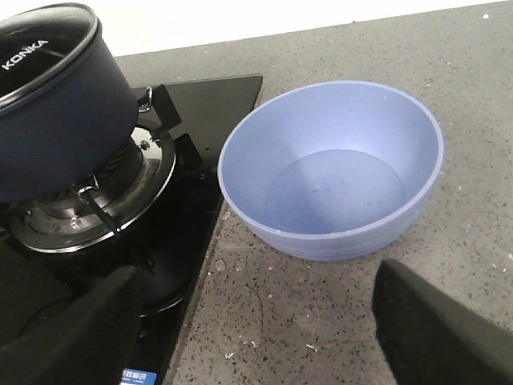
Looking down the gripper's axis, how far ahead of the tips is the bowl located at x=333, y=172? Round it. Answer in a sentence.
Counting only the direction the gripper points, the bowl located at x=333, y=172 is ahead of the jaw tips by 0.21 metres.
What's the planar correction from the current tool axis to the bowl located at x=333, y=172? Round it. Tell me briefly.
It's 0.06 metres right and 0.03 metres down.
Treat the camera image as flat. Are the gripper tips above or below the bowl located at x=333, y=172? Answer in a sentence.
In the camera image, the gripper tips are below the bowl located at x=333, y=172.
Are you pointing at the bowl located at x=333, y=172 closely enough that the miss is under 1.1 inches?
Nope.
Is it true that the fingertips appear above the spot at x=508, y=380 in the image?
Yep.
